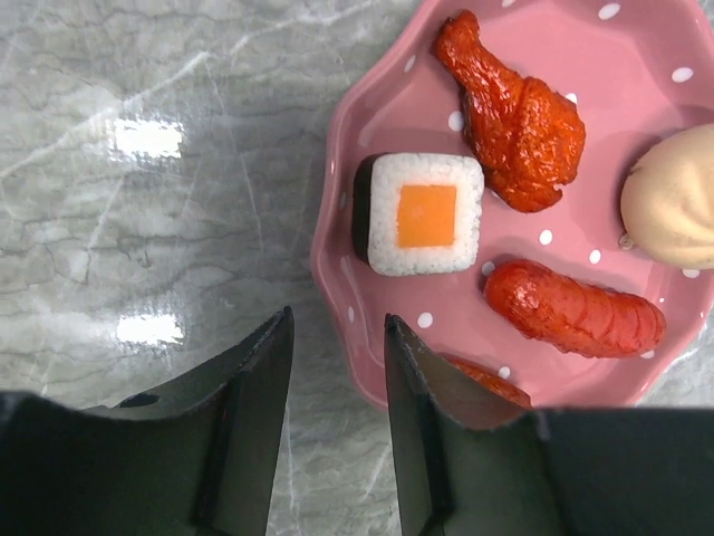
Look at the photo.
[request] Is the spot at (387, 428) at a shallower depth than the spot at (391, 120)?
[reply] no
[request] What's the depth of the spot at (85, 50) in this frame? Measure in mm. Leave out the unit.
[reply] 135
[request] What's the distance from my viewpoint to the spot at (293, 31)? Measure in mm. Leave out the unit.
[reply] 149
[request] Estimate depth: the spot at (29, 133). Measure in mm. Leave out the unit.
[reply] 136
